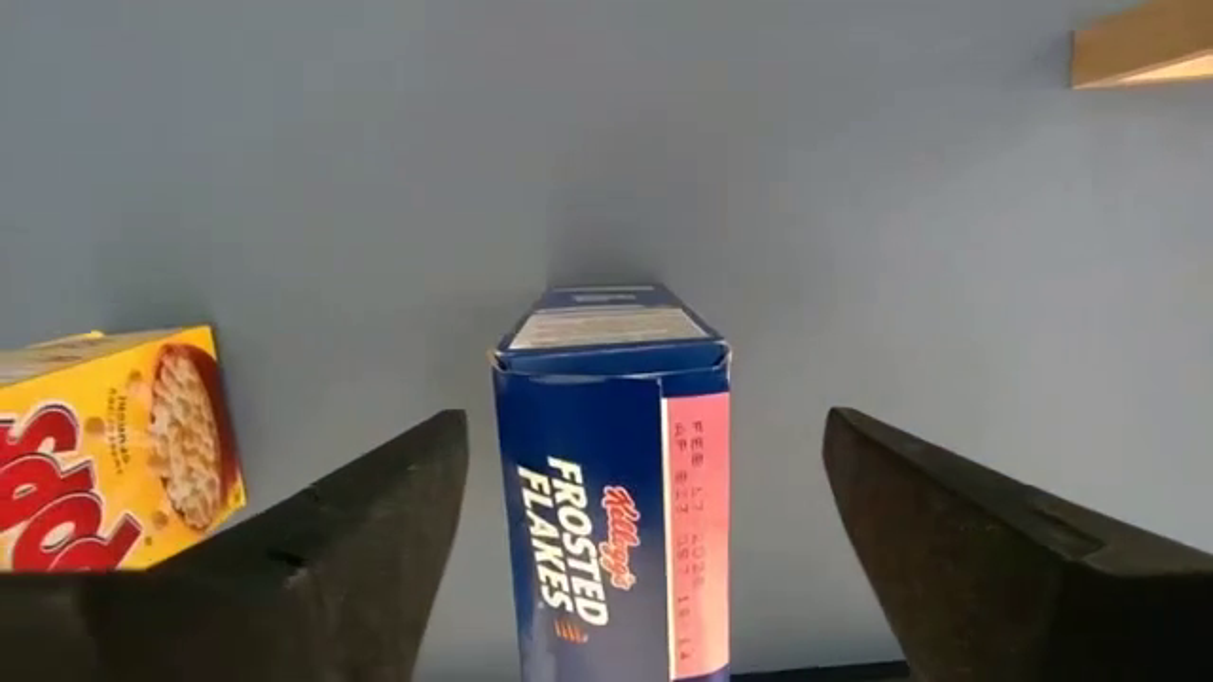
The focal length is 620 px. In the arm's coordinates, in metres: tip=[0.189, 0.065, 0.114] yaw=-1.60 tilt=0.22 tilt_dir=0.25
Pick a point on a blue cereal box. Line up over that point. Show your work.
Blue cereal box: at (613, 484)
Where the gripper would land: (662, 439)
Gap right in the picture ~ -0.009 m
Gap up in the picture ~ -0.007 m
Picture right, in the arm's axes = (cos(yaw), sin(yaw)) = (cos(-1.60), sin(-1.60)) = (-0.029, -1.000)
Picture up, in the arm's axes = (-sin(yaw), cos(yaw)) = (1.000, -0.029)
Move = gap right * picture right + gap up * picture up = -0.009 * (-0.029, -1.000) + (-0.007) * (1.000, -0.029) = (-0.007, 0.009) m
New position = tip + move = (0.189, 0.065) + (-0.007, 0.009) = (0.182, 0.074) m
Length of the move = sqrt((-0.007)**2 + 0.009**2) = 0.011 m
Lined up already (within 0.02 m)? 0.011 < 0.02, so yes
